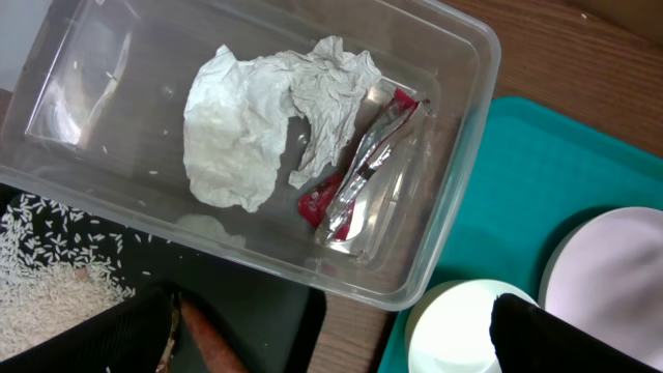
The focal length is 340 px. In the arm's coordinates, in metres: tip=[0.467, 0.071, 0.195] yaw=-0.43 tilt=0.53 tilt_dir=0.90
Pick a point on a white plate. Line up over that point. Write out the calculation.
White plate: pixel (602, 284)
Spot straight below the gripper: (298, 239)
Error right in the picture ≈ 0.298 m
Error up in the picture ≈ -0.046 m
Picture right, in the arm's axes = (cos(yaw), sin(yaw)) = (cos(-0.43), sin(-0.43)) = (0.909, -0.417)
Picture up, in the arm's axes = (-sin(yaw), cos(yaw)) = (0.417, 0.909)
Move = error right × picture right + error up × picture up = 0.298 × (0.909, -0.417) + (-0.046) × (0.417, 0.909) = (0.252, -0.166) m
Goal = tip + move = (0.467, 0.071) + (0.252, -0.166) = (0.719, -0.095) m
Distance to move = √(0.252² + (-0.166)²) = 0.302 m
Lined up before moving (within 0.02 m)? 0.302 ≥ 0.02, so no
